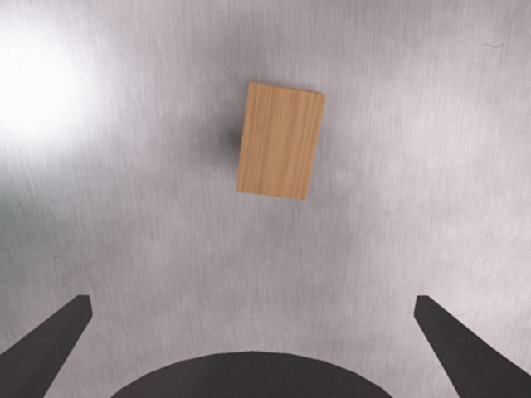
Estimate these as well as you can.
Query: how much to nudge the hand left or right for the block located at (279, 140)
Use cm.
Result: Right: 1.3 centimeters.
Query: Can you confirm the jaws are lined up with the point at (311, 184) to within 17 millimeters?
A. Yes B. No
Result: B.
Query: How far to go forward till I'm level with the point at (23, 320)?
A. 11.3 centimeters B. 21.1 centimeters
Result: A.
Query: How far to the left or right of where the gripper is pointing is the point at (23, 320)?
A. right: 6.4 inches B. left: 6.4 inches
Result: B.
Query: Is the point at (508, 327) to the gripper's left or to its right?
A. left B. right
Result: B.
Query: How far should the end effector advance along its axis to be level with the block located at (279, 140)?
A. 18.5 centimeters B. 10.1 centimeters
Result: B.
